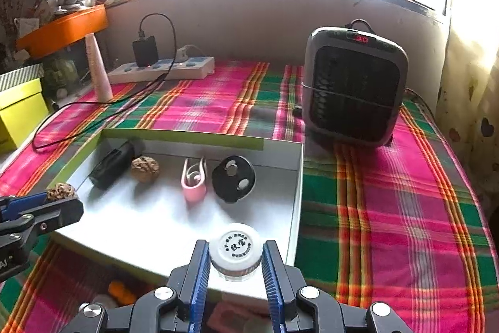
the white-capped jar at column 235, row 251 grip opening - 3 centimetres
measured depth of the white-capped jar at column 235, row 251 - 11 centimetres
